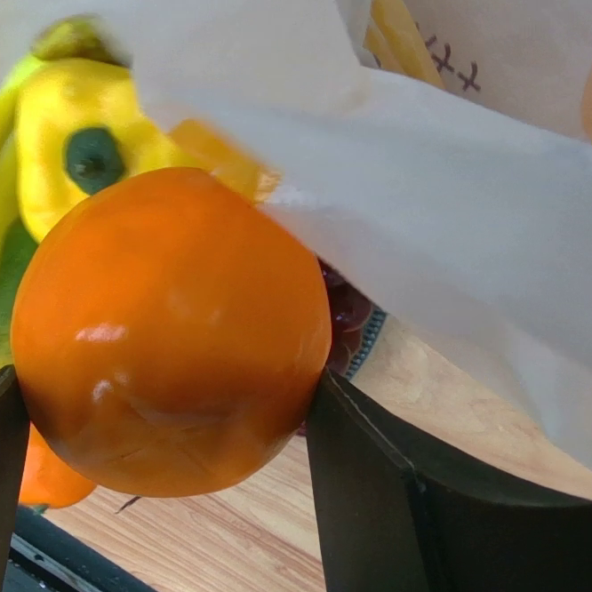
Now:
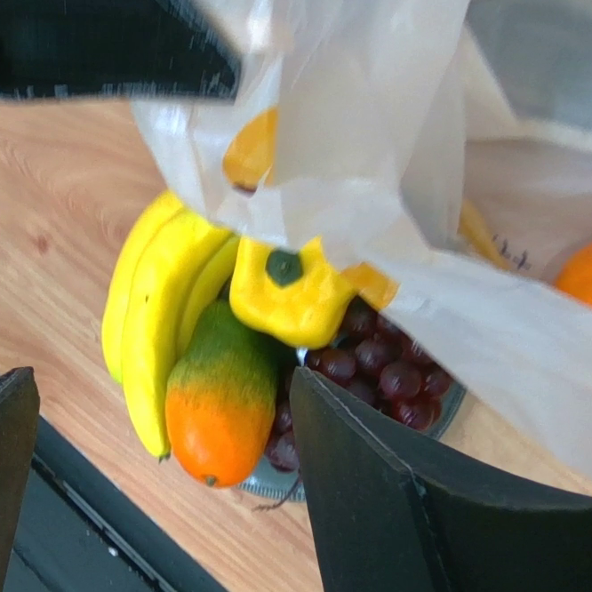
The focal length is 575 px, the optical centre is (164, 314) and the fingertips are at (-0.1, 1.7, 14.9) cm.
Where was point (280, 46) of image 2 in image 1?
out of view
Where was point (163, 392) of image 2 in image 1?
out of view
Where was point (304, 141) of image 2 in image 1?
out of view
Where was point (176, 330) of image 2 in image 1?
out of view
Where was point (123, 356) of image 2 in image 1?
out of view
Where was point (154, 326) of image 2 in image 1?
out of view
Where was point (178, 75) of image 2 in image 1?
out of view
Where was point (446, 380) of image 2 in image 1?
[363, 305]
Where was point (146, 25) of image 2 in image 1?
out of view
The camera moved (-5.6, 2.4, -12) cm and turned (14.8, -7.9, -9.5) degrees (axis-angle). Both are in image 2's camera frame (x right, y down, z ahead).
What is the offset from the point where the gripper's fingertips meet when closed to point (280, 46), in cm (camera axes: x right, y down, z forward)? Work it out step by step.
In image 1: out of view, so can't triangulate
Estimated depth ~ 16.8 cm
Right of the camera = (x - centre x) * depth / focal length = (280 - 164) * 16.8 / 575 = 3.4 cm
Down from the camera = (y - centre y) * depth / focal length = (46 - 314) * 16.8 / 575 = -7.8 cm
From the fingertips = (right, down, depth) - fingertips = (3.4, -7.8, 16.8) - (-0.1, 1.7, 14.9) = (3.5, -9.5, 1.9) cm
Would closing now pinch that exact spot? no
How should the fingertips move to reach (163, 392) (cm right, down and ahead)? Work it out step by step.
In image 1: out of view, so can't triangulate
Estimated depth ~ 34.0 cm
Right of the camera = (x - centre x) * depth / focal length = (163 - 164) * 34.0 / 575 = -0.1 cm
Down from the camera = (y - centre y) * depth / focal length = (392 - 314) * 34.0 / 575 = 4.6 cm
From the fingertips = (right, down, depth) - fingertips = (-0.1, 4.6, 34.0) - (-0.1, 1.7, 14.9) = (0.0, 2.9, 19.1) cm
Would closing now pinch that exact spot? no
